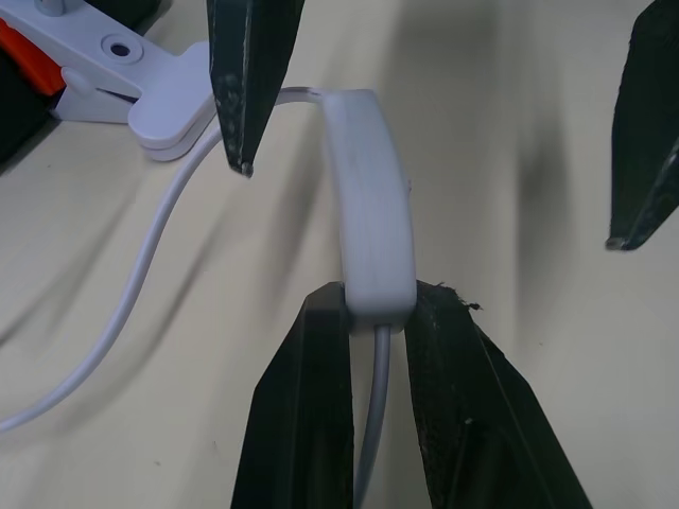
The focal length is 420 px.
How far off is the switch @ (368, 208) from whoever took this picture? roughly 83 mm
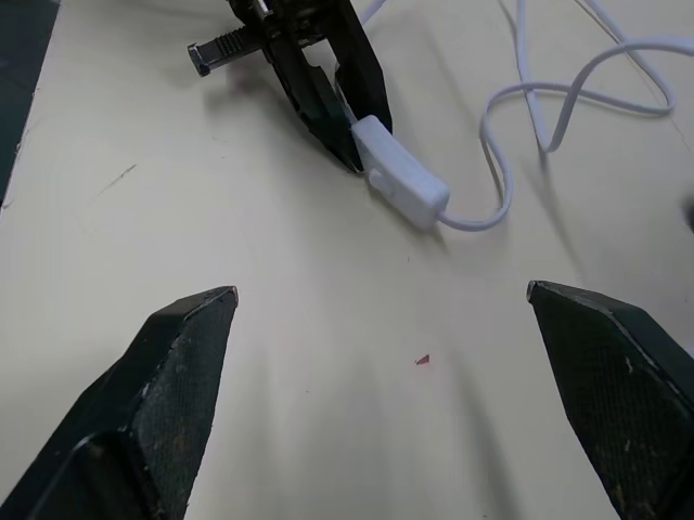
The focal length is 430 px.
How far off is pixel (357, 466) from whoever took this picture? roughly 153 mm
